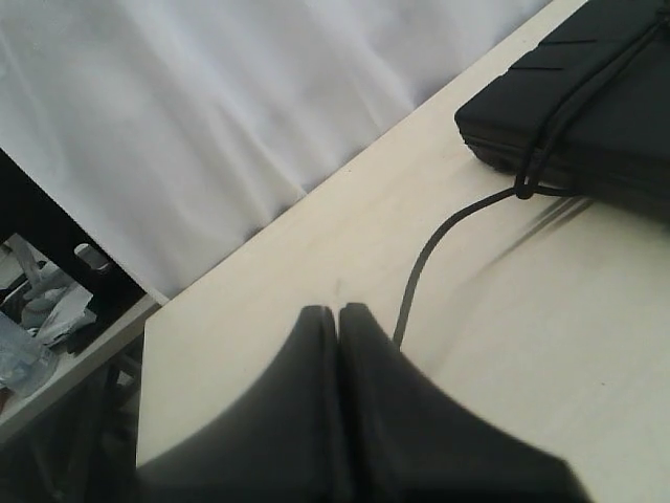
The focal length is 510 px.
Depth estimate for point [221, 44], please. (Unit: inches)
24.0
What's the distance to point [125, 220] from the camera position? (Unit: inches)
25.3
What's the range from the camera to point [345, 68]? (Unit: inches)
26.3
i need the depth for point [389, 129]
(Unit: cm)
71.2
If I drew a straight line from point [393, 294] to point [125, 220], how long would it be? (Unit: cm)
37.5
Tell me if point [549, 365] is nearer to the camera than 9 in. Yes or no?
no
